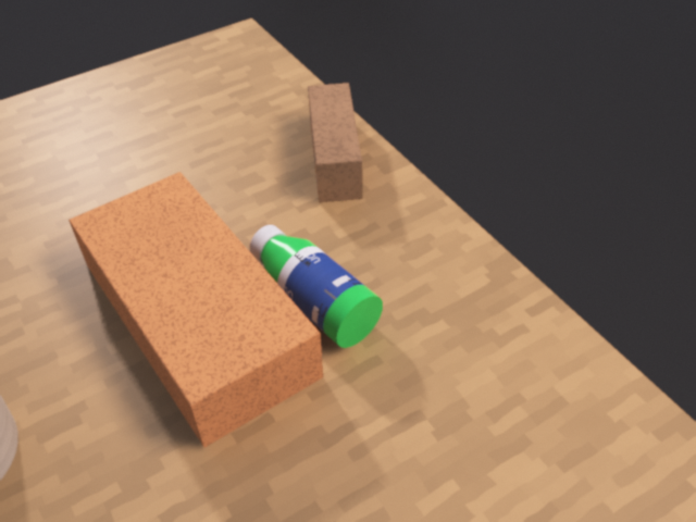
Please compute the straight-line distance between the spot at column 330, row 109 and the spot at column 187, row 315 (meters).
about 0.269 metres

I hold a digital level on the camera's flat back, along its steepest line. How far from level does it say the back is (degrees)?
about 43 deg

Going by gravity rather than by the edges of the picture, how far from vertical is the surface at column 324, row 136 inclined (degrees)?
about 90 deg

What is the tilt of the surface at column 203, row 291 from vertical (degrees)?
about 90 deg

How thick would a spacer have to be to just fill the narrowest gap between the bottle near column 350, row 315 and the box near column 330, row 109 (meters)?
about 0.067 metres

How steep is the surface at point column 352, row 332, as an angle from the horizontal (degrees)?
about 90 deg

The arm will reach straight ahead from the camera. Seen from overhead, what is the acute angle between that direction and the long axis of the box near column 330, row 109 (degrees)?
about 4 deg

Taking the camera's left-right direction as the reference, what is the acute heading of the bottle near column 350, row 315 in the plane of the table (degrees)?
about 48 deg

